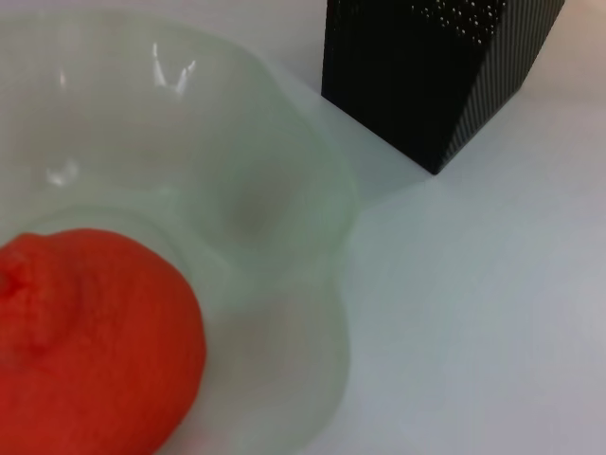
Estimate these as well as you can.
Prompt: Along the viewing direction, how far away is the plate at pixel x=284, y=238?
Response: Approx. 0.226 m

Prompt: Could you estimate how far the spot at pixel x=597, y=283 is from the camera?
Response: Approx. 0.244 m

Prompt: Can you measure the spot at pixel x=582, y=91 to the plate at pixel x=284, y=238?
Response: Approx. 0.177 m

